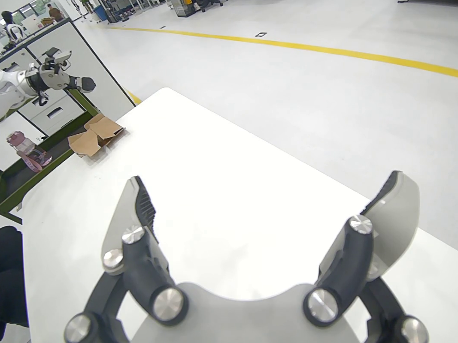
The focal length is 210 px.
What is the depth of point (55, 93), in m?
1.206
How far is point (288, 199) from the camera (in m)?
0.361
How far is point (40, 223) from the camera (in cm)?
47.7
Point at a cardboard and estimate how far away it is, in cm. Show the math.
Pixel: (102, 130)
Endpoints: (74, 151), (112, 120)
Span in the image = sqrt((112 - 74)^2 + (151 - 120)^2) = 49 px
Real span: about 13.4 cm
Distance = focal length * real span / span in the image = 210 * 13.4 / 49 = 57.4 cm
